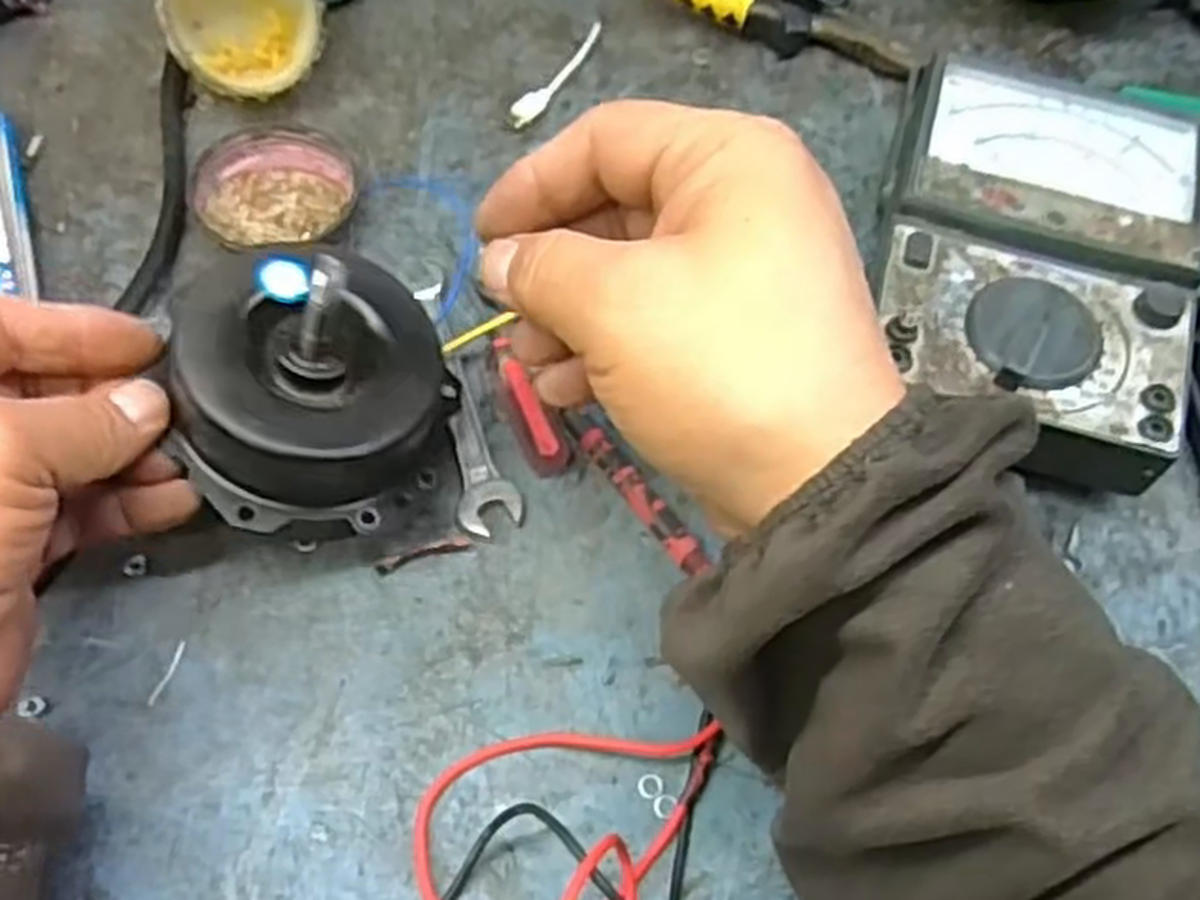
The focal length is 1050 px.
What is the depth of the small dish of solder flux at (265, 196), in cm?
41.7
